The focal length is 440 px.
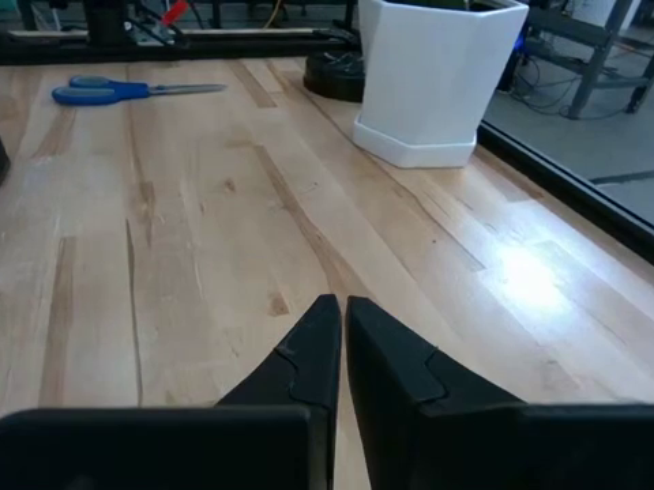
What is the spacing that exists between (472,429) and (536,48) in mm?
3679

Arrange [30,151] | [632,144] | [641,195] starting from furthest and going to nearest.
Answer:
[632,144] → [641,195] → [30,151]

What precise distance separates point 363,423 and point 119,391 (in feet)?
0.54

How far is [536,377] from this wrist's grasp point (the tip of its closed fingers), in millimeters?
172

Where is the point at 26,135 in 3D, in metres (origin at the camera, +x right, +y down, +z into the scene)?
(-0.289, -0.105, 0.409)

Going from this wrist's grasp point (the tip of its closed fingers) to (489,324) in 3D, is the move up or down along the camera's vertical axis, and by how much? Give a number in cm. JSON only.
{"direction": "down", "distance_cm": 2.9}

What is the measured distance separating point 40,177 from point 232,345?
0.24 meters

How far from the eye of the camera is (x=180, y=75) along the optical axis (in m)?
0.58

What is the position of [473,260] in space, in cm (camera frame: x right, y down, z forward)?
(10.2, 1.1, 31.5)

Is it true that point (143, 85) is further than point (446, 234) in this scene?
Yes

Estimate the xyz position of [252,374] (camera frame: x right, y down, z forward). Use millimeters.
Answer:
(-11, 20, 67)

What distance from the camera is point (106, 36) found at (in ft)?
1.96

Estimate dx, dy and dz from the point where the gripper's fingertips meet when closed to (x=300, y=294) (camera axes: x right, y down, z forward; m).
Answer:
(-0.022, 0.012, 0.161)

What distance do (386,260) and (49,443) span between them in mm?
278

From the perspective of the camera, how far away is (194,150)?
41.3cm

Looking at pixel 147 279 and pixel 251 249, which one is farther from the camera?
pixel 251 249

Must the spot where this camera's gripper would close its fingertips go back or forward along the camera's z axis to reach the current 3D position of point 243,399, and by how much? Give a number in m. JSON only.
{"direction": "back", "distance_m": 0.050}

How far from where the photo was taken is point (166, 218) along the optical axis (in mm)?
323

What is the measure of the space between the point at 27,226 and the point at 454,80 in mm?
346

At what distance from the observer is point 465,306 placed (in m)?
0.28

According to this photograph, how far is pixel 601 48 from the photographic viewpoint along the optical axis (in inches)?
104.45

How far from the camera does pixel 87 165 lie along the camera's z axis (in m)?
0.38

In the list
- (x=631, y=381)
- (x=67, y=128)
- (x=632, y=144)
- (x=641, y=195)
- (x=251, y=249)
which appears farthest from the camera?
(x=632, y=144)

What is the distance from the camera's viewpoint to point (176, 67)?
605 mm

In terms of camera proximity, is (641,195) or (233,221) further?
(641,195)

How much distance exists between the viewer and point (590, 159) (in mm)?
2196

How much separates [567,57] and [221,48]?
2.96 m
